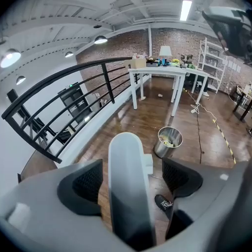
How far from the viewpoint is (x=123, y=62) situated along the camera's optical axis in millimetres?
3256

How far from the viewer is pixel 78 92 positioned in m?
5.450

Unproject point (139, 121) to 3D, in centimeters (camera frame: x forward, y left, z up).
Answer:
(125.0, -23.1, 8.0)

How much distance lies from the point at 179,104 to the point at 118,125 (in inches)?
56.46

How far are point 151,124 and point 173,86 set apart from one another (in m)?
1.827

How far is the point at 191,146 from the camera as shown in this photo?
77.8 centimetres

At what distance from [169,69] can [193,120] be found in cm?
97.6

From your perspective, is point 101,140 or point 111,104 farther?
point 111,104

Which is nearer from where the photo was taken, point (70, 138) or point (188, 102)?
point (70, 138)

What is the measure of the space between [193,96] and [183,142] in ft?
5.754

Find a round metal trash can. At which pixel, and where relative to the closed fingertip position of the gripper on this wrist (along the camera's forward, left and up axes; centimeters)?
[169,142], offset (72.7, -52.9, -16.3)

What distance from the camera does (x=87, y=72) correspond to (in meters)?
4.574

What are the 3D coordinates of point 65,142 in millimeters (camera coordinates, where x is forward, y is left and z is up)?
(872, 831, -236)

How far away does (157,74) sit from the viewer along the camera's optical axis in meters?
3.147

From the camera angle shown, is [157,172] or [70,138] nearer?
[157,172]

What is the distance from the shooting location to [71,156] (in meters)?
0.910

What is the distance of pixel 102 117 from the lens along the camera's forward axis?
1321mm

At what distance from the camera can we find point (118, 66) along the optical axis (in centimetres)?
351.8
